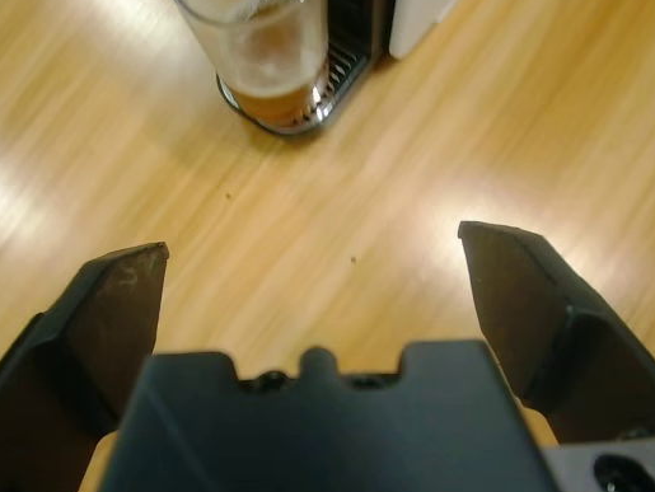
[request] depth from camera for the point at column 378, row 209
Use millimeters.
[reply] About 257 millimeters.
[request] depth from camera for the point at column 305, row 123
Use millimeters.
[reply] About 243 millimeters.
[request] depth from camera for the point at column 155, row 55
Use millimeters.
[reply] About 286 millimeters.
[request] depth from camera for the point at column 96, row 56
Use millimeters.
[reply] About 288 millimeters.
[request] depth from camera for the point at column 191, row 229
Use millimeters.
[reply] About 259 millimeters.
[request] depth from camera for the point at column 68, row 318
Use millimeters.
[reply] About 72 millimeters.
